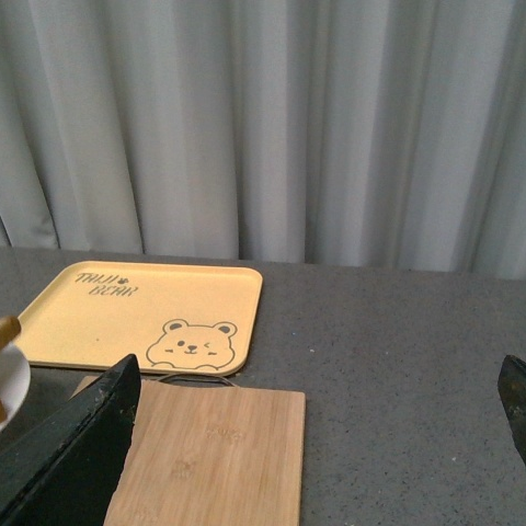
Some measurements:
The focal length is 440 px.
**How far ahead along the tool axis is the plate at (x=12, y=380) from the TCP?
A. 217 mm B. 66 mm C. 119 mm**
A.

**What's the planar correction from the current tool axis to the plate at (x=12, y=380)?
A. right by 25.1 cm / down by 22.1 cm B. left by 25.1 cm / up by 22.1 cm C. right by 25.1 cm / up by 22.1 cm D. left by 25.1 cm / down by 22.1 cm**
D.

